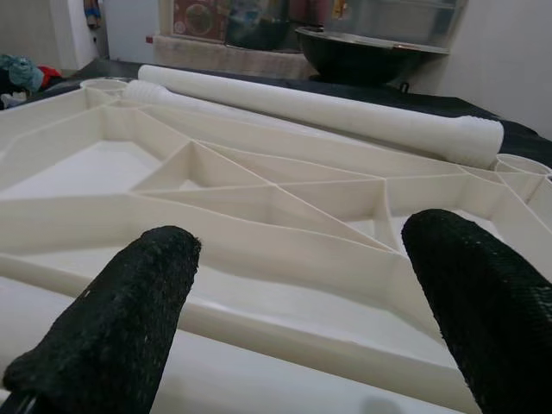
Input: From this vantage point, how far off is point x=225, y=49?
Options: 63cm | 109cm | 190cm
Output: 109cm
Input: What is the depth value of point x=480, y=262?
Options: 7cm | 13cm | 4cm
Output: 7cm
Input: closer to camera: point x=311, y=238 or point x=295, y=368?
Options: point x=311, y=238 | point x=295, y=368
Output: point x=295, y=368
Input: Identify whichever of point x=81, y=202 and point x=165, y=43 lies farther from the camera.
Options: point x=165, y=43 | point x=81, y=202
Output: point x=165, y=43
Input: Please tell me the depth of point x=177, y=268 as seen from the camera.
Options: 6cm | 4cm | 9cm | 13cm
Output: 9cm
